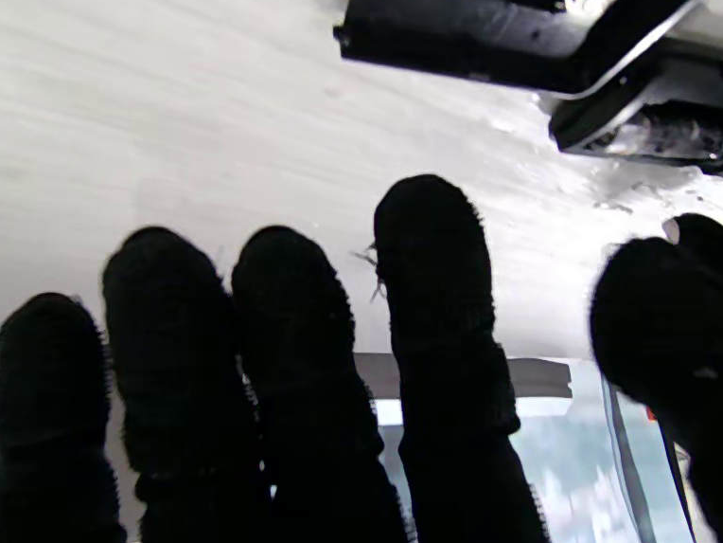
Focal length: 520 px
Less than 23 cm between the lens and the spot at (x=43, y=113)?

Yes.

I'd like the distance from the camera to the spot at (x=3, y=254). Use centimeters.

19.9 cm.

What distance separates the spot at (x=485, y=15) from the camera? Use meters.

0.099 m.

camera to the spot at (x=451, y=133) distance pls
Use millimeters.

143 mm.

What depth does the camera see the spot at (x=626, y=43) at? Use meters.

0.103 m.

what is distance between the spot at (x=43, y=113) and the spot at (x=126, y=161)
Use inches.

1.0 in.

